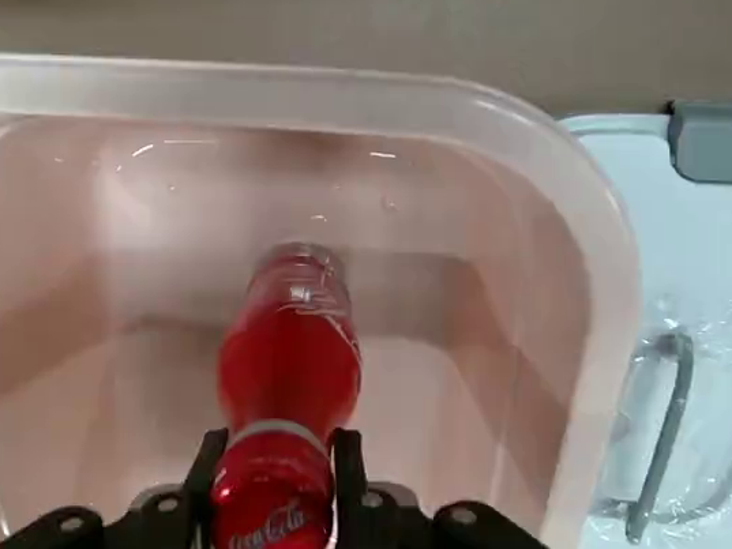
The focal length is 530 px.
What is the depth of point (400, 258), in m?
0.279
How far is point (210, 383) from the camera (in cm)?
32.1
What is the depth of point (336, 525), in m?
0.114
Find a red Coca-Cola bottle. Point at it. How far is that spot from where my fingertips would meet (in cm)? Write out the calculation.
Where the fingertips would meet: pixel (286, 452), depth ≈ 15.6 cm
Red Coca-Cola bottle: pixel (291, 348), depth ≈ 17.3 cm
Ahead = object depth - fingertip depth = 17.3 - 15.6 = 1.7 cm
Right of the fingertips ≈ 0.1 cm
Down from the fingertips ≈ -2.8 cm
Straight-line distance = sqrt(ahead^2 + right^2 + down^2) = sqrt(1.7^2 + 0.1^2 + (-2.8)^2) = 3.3 cm
